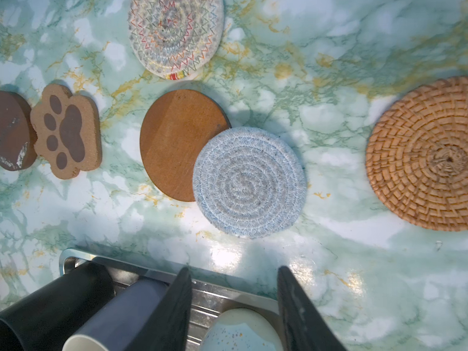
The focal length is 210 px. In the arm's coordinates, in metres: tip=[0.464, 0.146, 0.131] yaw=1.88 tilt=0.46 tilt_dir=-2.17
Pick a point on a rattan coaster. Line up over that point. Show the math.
Rattan coaster: pixel (441, 170)
Going straight down, the gripper lands at: (262, 205)
Gap right in the image ~ 0.133 m
Gap up in the image ~ 0.038 m
Image right, in the arm's axes = (cos(yaw), sin(yaw)) = (cos(1.88), sin(1.88)) = (-0.304, 0.953)
Image up, in the arm's axes = (-sin(yaw), cos(yaw)) = (-0.953, -0.304)
Move = gap right * image right + gap up * image up = 0.133 * (-0.304, 0.953) + 0.038 * (-0.953, -0.304) = (-0.077, 0.115) m
Target = tip + move = (0.464, 0.146) + (-0.077, 0.115) = (0.387, 0.261) m
Distance to move = sqrt((-0.077)**2 + 0.115**2) = 0.138 m
Lined up before moving (within 0.02 m)? 0.138 >= 0.02, so no
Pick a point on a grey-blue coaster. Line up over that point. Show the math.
Grey-blue coaster: pixel (248, 180)
Going straight down, the gripper lands at: (262, 205)
Gap right in the image ~ -0.013 m
Gap up in the image ~ 0.022 m
Image right, in the arm's axes = (cos(yaw), sin(yaw)) = (cos(1.88), sin(1.88)) = (-0.304, 0.953)
Image up, in the arm's axes = (-sin(yaw), cos(yaw)) = (-0.953, -0.304)
Move = gap right * image right + gap up * image up = -0.013 * (-0.304, 0.953) + 0.022 * (-0.953, -0.304) = (-0.017, -0.019) m
Target = tip + move = (0.464, 0.146) + (-0.017, -0.019) = (0.447, 0.127) m
Distance to move = sqrt((-0.017)**2 + (-0.019)**2) = 0.025 m
Lined up before moving (within 0.02 m)? 0.025 >= 0.02, so no
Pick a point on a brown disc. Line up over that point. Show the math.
Brown disc: pixel (184, 119)
Going straight down, the gripper lands at: (262, 205)
Gap right in the image ~ -0.080 m
Gap up in the image ~ 0.076 m
Image right, in the arm's axes = (cos(yaw), sin(yaw)) = (cos(1.88), sin(1.88)) = (-0.304, 0.953)
Image up, in the arm's axes = (-sin(yaw), cos(yaw)) = (-0.953, -0.304)
Move = gap right * image right + gap up * image up = -0.080 * (-0.304, 0.953) + 0.076 * (-0.953, -0.304) = (-0.048, -0.099) m
Target = tip + move = (0.464, 0.146) + (-0.048, -0.099) = (0.416, 0.047) m
Distance to move = sqrt((-0.048)**2 + (-0.099)**2) = 0.110 m
Lined up before moving (within 0.02 m)? 0.110 >= 0.02, so no
